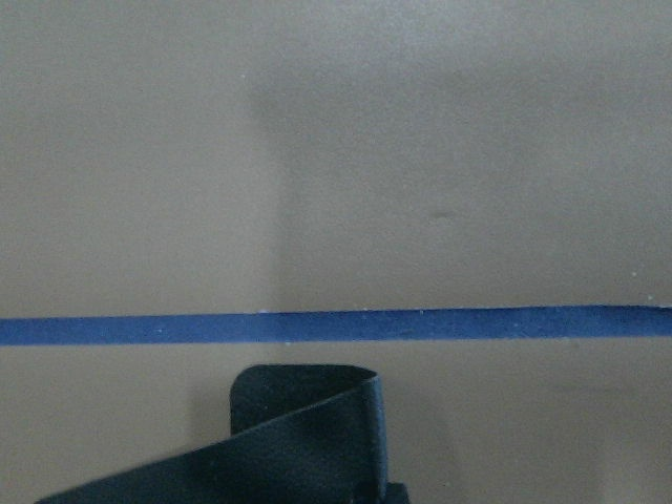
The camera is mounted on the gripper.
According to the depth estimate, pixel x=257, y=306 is 181 mm from the camera.
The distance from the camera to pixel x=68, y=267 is 195 mm.
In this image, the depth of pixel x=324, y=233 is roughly 179 mm.
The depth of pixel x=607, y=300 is 162 mm.
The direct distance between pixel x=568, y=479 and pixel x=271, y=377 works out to 107 mm.
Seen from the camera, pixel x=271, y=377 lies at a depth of 175 mm.
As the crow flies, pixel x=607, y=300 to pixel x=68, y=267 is 201 mm.
